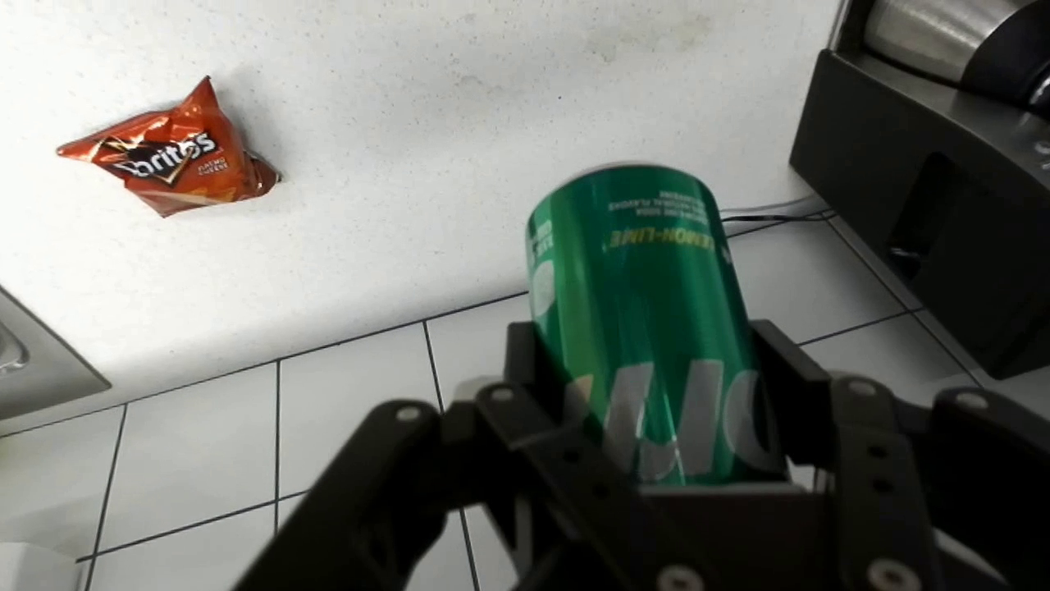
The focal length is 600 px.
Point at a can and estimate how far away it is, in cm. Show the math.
Pixel: (640, 263)
Opposite edges: (552, 358), (743, 305)
Span in pixels = √((743 − 552)² + (358 − 305)²) = 198 px
Real span ≈ 4.8 cm
Distance from the camera = focal length × real span ÷ span in pixels = 600 × 4.8 ÷ 198 = 14.5 cm
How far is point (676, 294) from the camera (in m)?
0.136
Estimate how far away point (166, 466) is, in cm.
72.9
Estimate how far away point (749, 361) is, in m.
0.135
